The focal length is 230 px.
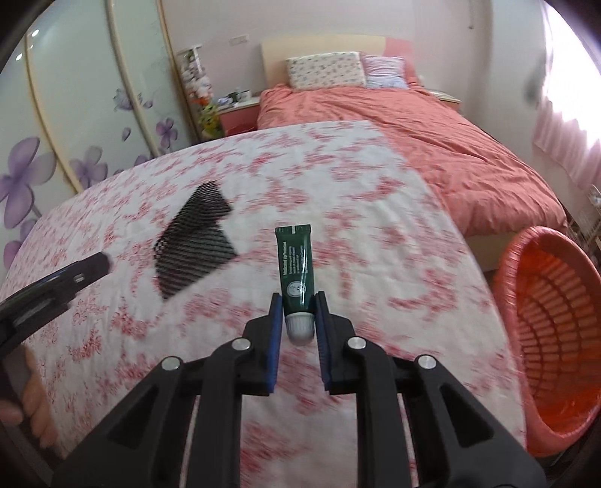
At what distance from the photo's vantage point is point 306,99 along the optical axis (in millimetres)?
1460

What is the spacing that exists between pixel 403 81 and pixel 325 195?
2265mm

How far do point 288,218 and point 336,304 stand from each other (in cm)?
9.9

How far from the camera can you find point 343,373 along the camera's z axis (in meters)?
0.07

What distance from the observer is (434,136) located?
35.67 inches

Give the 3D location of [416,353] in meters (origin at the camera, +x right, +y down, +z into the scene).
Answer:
(0.075, 0.069, 0.122)

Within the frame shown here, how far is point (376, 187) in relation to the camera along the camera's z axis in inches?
9.28

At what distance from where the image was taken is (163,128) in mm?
1548

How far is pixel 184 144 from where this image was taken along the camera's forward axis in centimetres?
195.0

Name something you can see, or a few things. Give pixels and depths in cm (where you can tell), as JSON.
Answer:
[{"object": "black mesh", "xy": [195, 243]}, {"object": "floral tabletop", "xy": [376, 240], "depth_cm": 18.8}, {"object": "white cap", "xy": [299, 328], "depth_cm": 11.0}, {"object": "bed", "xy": [432, 146], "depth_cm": 84.3}, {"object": "orange basket", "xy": [545, 323]}]

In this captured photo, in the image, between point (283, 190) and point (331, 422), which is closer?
point (331, 422)

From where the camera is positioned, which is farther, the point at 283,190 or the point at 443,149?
the point at 443,149

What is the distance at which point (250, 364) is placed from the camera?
7.2 cm

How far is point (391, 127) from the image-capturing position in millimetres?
1009

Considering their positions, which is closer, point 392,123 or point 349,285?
point 349,285

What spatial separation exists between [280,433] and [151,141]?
1950 millimetres

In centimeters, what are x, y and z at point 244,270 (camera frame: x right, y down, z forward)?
(-4.4, 2.1, 18.3)

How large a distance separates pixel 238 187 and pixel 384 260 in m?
0.19
